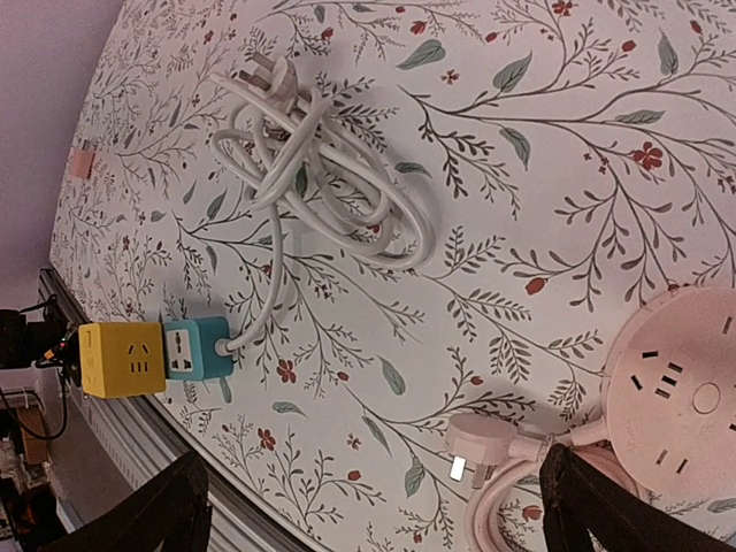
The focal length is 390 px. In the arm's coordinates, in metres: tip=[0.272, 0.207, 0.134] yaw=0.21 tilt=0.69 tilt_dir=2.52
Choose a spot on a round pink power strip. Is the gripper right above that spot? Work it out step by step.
Round pink power strip: at (671, 367)
Where the gripper would land: (485, 380)
Error right in the image ≈ 0.094 m
Error up in the image ≈ 0.012 m
Image right, in the arm's axes = (cos(yaw), sin(yaw)) = (cos(0.21), sin(0.21)) = (0.978, 0.208)
Image up, in the arm's axes = (-sin(yaw), cos(yaw)) = (-0.208, 0.978)
Move = error right × image right + error up × image up = 0.094 × (0.978, 0.208) + 0.012 × (-0.208, 0.978) = (0.089, 0.031) m
Target = tip + move = (0.272, 0.207) + (0.089, 0.031) = (0.361, 0.238) m
Length of the move = √(0.089² + 0.031²) = 0.094 m
Lined up (within 0.02 m)? 0.094 ≥ 0.02, so no
